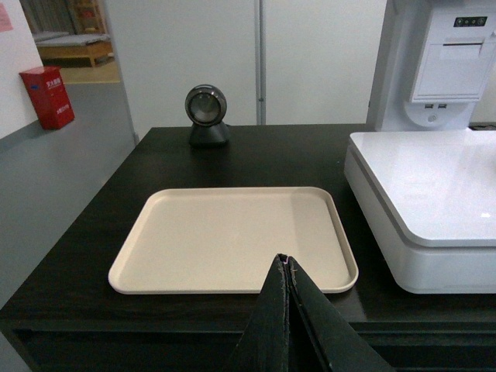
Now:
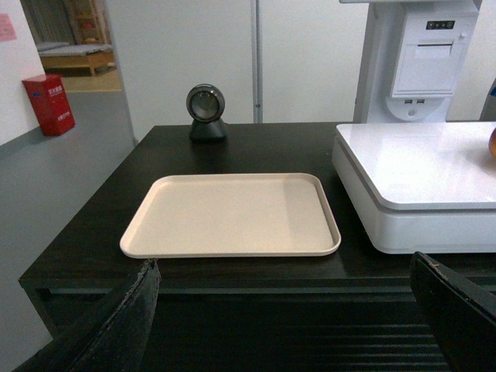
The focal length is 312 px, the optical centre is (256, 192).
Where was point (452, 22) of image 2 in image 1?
[484, 18]
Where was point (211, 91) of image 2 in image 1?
[212, 93]
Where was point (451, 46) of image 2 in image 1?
[481, 45]
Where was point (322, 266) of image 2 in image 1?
[338, 304]
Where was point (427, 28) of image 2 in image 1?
[455, 25]
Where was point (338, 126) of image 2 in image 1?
[351, 135]
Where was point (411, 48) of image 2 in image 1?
[436, 48]
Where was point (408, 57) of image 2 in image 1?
[432, 58]
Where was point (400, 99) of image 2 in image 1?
[420, 104]
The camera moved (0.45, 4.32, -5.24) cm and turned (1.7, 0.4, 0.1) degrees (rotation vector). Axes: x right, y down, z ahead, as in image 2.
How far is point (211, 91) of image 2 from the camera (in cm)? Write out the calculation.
Match in image 1: (212, 93)
Lens distortion: small
Without the rotation = (212, 93) rotated by (-1.7, -0.4, -0.1) degrees = (210, 103)
Parallax in y = 103 − 91 = 12 px
Pixels from centre = 103 − 192 = -89 px
Depth = (focal length × move down − pixels from centre × move ahead) / parallax = (312 × 4.32 − (-89) × (-5.24)) / 12 = (1347.84 − 466.36) / 12 = 881.48 / 12 = 73.5 cm
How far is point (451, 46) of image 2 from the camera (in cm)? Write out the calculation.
Match in image 1: (481, 45)
Lens distortion: small
Without the rotation = (481, 45) rotated by (-1.7, -0.4, -0.1) degrees = (474, 56)
Parallax in x = 474 − 451 = 23 px
Pixels from centre = 474 − 256 = 218 px
Depth = (focal length × move right − pixels from centre × move ahead) / parallax = (312 × 0.45 − 218 × (-5.24)) / 23 = (140.4 − (-1142.32)) / 23 = 1282.72 / 23 = 55.8 cm
